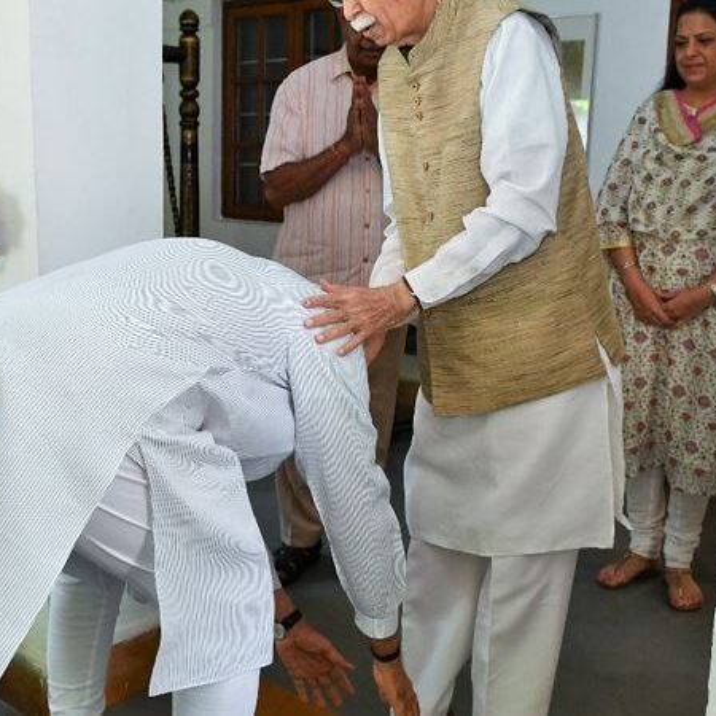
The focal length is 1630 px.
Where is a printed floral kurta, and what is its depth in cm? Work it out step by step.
Position in the image: (683, 253)
Endpoints: (673, 94), (680, 489)
Span in pixels = sqrt((680 - 673)^2 + (489 - 94)^2) = 395 px
Actual span: about 93.8 cm
Depth = focal length * actual span / span in pixels = 1630 * 93.8 / 395 = 387.1 cm
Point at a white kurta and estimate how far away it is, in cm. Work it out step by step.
Position in the image: (540, 438)
Endpoints: (506, 18), (516, 552)
Span in pixels = sqrt((516 - 506)^2 + (552 - 18)^2) = 534 px
Actual span: about 98.2 cm
Depth = focal length * actual span / span in pixels = 1630 * 98.2 / 534 = 299.7 cm
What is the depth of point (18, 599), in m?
2.42
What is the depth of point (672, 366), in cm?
390.3
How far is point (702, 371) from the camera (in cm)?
387.1
